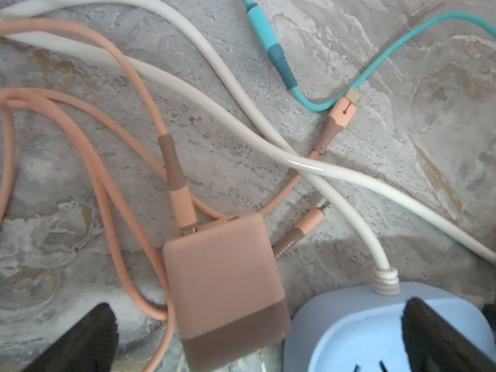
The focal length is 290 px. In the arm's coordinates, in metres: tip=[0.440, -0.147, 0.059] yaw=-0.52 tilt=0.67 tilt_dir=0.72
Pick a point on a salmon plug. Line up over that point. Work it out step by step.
Salmon plug: at (224, 288)
Where the gripper would land: (244, 299)
Gap right in the picture ≈ -0.008 m
Gap up in the picture ≈ 0.004 m
Picture right, in the arm's axes = (cos(yaw), sin(yaw)) = (cos(-0.52), sin(-0.52)) = (0.868, -0.497)
Picture up, in the arm's axes = (-sin(yaw), cos(yaw)) = (0.497, 0.868)
Move = gap right × picture right + gap up × picture up = -0.008 × (0.868, -0.497) + 0.004 × (0.497, 0.868) = (-0.005, 0.007) m
Target = tip + move = (0.440, -0.147) + (-0.005, 0.007) = (0.435, -0.140) m
Distance to move = √((-0.005)² + 0.007²) = 0.009 m
Lined up already (within 0.02 m)? 0.009 < 0.02, so yes
